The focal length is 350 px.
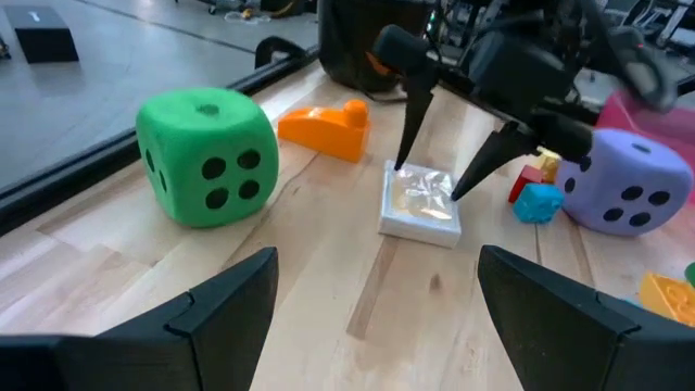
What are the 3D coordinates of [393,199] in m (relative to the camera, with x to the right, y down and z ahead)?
(0.037, 0.000, 0.302)

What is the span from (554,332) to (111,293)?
22.8 centimetres

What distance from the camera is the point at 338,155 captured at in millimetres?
367

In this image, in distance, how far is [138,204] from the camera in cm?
26.6

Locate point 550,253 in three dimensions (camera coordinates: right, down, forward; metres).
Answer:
(0.174, 0.048, 0.305)

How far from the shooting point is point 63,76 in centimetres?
209.2

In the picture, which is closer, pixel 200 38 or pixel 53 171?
pixel 53 171

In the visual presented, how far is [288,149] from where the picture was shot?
0.37m

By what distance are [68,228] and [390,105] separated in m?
0.39

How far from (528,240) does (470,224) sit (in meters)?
0.05

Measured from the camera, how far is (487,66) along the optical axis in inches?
9.63

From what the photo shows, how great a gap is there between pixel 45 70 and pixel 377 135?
263.9cm

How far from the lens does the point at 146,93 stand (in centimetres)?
209.9

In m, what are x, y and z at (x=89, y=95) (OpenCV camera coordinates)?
(-1.490, -0.593, 1.988)

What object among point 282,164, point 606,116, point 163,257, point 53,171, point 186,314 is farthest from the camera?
point 606,116

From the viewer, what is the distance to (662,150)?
0.33 metres

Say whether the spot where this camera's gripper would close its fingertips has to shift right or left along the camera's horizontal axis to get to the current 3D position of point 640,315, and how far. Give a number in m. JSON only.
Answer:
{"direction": "right", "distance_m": 0.043}

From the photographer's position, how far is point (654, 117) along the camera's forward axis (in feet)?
1.76

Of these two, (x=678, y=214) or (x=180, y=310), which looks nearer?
(x=180, y=310)

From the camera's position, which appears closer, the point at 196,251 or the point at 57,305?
the point at 57,305

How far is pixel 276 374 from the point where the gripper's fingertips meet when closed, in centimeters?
11.8

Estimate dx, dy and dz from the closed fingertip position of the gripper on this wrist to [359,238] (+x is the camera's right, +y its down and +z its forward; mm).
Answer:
(-3, 12, 169)

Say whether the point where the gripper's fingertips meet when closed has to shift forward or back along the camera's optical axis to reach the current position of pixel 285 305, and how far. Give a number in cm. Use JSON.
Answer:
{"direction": "forward", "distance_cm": 11.0}

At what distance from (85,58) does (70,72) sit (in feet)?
0.81

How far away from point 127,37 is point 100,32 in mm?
208

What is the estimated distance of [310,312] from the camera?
0.22 meters

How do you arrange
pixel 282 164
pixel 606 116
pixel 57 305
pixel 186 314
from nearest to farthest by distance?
pixel 186 314, pixel 57 305, pixel 282 164, pixel 606 116
